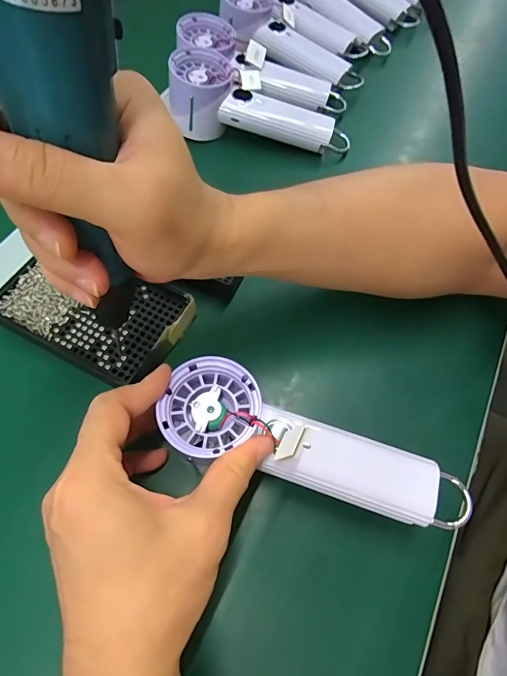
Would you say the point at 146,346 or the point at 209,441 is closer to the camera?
the point at 209,441

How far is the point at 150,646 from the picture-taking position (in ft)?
0.507

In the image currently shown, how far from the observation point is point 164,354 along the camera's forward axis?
0.978 ft

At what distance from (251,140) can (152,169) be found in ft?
1.025

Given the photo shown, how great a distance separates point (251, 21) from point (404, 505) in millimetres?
530

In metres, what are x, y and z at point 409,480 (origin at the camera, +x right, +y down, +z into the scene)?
(0.093, 0.085, 0.231)

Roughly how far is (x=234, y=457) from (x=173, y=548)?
57mm

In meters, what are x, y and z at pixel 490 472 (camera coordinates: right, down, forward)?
(0.247, 0.141, 0.401)

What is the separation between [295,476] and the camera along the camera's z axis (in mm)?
235

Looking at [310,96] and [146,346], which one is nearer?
[146,346]

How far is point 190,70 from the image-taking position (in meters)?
0.399

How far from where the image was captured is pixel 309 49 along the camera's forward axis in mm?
470

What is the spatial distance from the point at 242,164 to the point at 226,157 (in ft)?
0.065

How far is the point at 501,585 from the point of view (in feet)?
1.176

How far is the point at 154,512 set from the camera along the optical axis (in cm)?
17.7

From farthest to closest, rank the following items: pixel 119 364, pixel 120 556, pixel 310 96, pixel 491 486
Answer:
pixel 310 96 → pixel 491 486 → pixel 119 364 → pixel 120 556

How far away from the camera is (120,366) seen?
0.289 meters

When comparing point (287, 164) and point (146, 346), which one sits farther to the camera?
point (287, 164)

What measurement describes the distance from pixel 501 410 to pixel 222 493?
986mm

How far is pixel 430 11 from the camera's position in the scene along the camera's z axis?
4.96 inches

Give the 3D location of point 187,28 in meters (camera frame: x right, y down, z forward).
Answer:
(-0.072, -0.335, 0.427)

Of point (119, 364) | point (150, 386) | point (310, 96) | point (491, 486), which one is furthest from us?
point (310, 96)

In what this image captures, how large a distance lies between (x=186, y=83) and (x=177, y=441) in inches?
13.55
